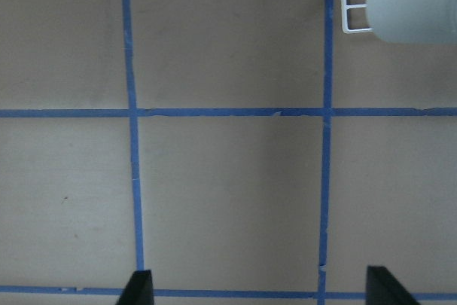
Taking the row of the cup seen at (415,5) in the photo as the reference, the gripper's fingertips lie below it.
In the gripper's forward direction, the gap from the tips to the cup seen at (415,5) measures 13 cm.
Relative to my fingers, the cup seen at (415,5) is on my right.
